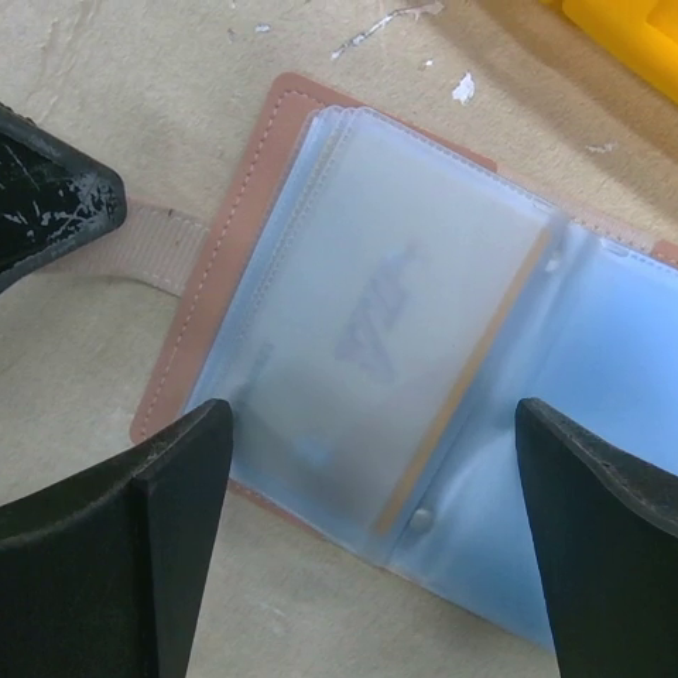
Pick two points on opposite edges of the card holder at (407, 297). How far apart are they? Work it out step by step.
True span ≈ 10.3 cm
Edges: (414, 580), (583, 210)
Span in the image = √((583 - 414)² + (580 - 210)²) = 407 px
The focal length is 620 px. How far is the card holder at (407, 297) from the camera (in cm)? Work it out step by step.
Depth = focal length · true span / span in the image = 620 · 10.3 / 407 = 15.7 cm
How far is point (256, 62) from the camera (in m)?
0.155
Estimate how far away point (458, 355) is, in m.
0.149
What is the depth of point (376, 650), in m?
0.164
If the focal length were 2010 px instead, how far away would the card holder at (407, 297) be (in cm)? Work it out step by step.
Depth = focal length · true span / span in the image = 2010 · 10.3 / 407 = 50.9 cm
